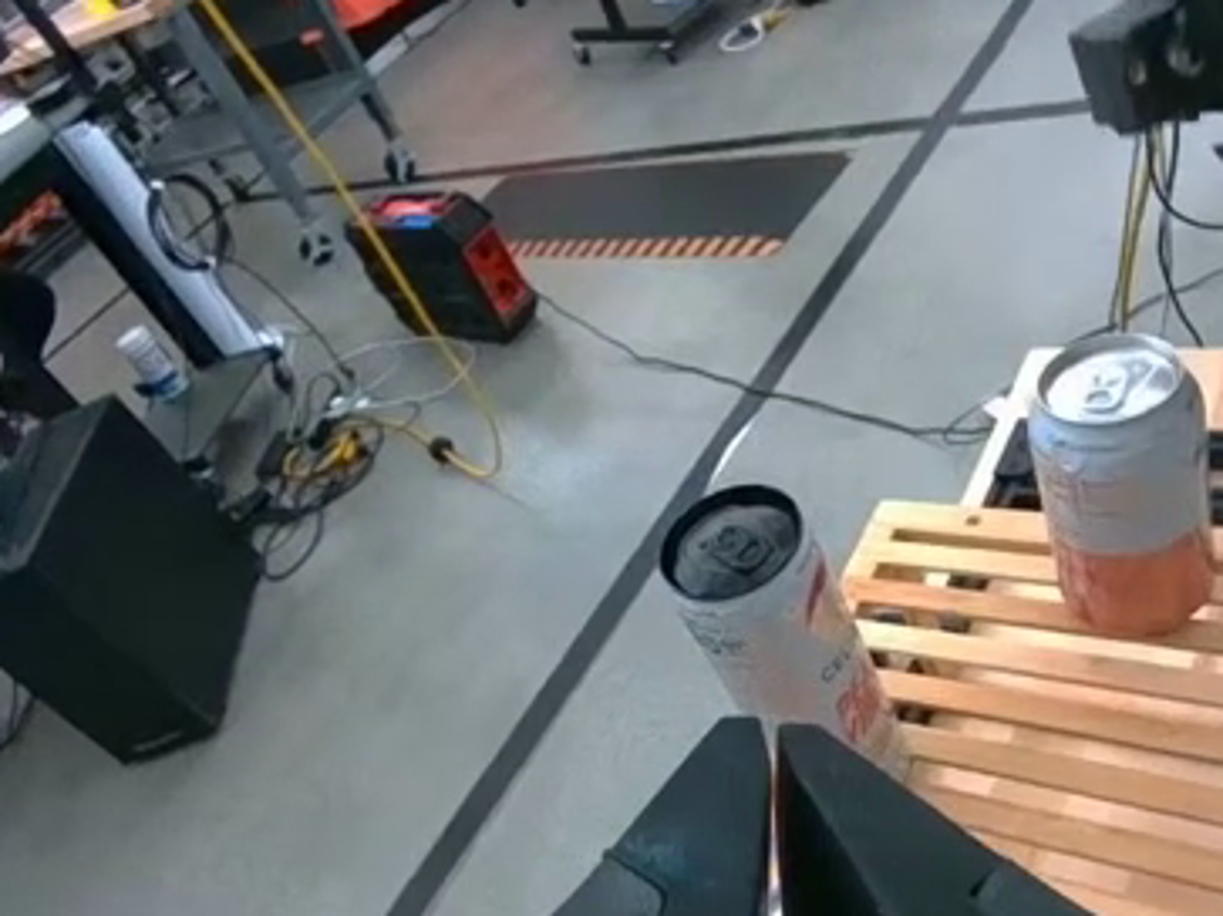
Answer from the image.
How wide is the canned beverage at (1120, 402) from the gripper's point of view? Use mm. No need to be exact. Say it as you would aloud.
Sixty-one millimetres.
Give the true size of the canned beverage at (1120, 402) along its longest axis. Use mm. No need to be exact. Say it as you would aloud.
One hundred twenty-seven millimetres.
